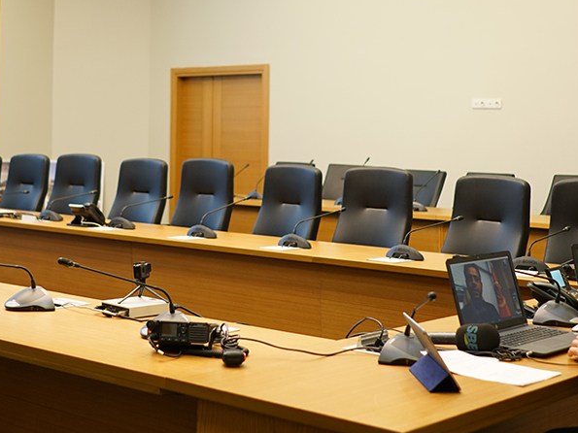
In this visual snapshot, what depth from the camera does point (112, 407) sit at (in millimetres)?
2690

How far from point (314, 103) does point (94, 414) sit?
22.2 feet

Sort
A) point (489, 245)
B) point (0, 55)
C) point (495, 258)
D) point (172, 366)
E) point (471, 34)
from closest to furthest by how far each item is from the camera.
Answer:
1. point (172, 366)
2. point (495, 258)
3. point (489, 245)
4. point (471, 34)
5. point (0, 55)

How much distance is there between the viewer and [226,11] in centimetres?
981

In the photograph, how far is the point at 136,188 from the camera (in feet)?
20.9

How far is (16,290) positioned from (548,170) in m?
5.53

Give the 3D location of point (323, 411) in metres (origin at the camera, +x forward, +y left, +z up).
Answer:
(1.93, -0.07, -0.38)

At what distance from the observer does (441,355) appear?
2451mm

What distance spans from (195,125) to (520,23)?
12.4 feet

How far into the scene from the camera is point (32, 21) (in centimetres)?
1009

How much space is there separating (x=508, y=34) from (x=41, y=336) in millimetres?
6233

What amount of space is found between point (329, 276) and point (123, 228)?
1649 mm

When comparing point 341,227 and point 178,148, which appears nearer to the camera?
point 341,227

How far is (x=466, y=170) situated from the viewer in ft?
27.3

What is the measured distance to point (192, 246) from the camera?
4.80 metres

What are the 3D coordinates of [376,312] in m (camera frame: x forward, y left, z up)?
(4.13, -0.37, -0.40)

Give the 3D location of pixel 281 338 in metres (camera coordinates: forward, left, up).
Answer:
(2.78, 0.02, -0.35)

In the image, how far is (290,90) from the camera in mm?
9402

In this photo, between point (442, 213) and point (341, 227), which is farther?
point (442, 213)

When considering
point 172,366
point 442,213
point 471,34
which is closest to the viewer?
point 172,366

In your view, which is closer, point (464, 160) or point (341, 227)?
point (341, 227)

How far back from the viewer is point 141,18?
1051cm

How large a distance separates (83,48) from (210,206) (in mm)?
5072
